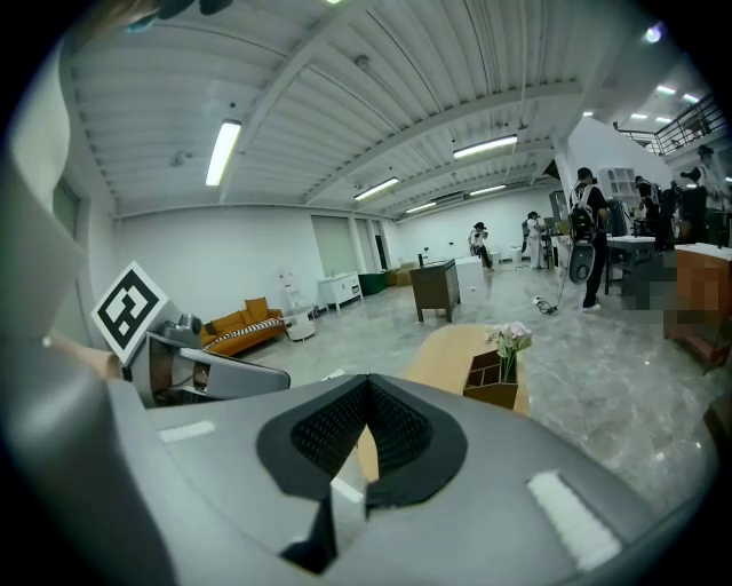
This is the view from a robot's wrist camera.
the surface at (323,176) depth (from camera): 290.2 cm
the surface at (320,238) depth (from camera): 413.4 cm
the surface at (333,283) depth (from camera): 381.9 cm
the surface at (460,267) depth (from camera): 290.9 cm
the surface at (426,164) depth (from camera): 297.6 cm
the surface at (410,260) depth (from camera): 537.5 cm
